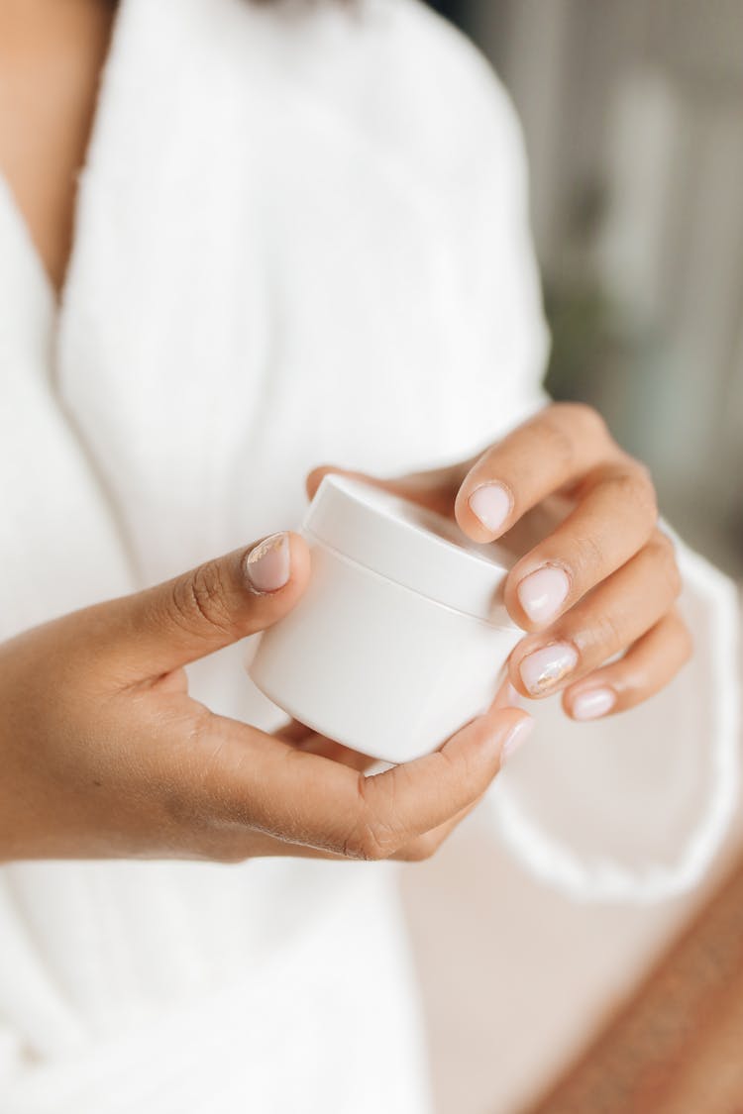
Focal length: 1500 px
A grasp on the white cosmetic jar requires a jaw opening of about 65 millimeters.
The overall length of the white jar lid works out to 60 millimeters.
